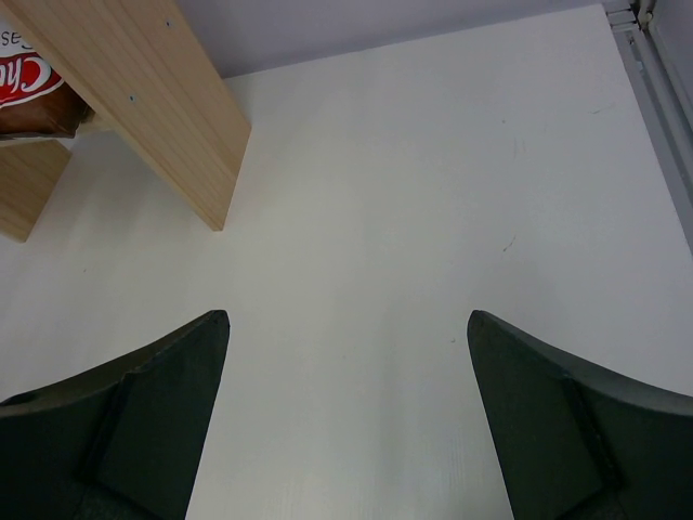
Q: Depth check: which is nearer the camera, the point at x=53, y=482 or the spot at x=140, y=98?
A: the point at x=53, y=482
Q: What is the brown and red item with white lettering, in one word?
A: Package
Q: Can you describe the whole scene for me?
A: Two dark gripper fingers reach in over a mostly bare white surface with a few small marks. At the upper left is a light wooden structure with a brown and red package partly in view. A grey metal rail runs along the right edge.
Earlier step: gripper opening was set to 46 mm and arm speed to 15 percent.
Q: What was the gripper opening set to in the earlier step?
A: The gripper opening was set to 46 mm.
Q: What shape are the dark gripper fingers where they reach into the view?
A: They taper to blunt points, looking roughly like wedges.
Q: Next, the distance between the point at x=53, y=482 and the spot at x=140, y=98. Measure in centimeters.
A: approx. 48.6 centimetres
